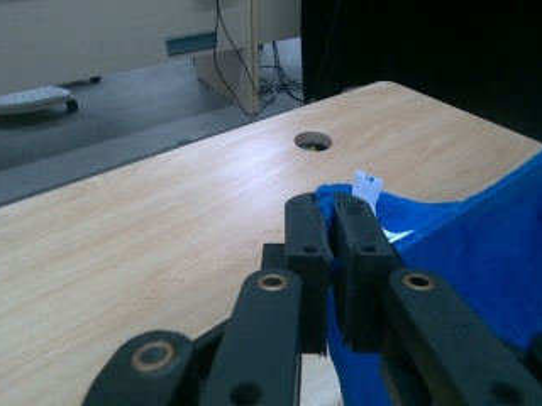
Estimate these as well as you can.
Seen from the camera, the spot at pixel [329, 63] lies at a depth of 1514 millimetres.
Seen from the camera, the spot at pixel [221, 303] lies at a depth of 285 millimetres.
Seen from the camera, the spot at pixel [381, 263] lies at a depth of 76 millimetres.
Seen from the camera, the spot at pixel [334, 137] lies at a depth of 480 millimetres.
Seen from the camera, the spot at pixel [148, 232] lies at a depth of 344 millimetres.
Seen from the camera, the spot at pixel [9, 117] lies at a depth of 1713 millimetres.
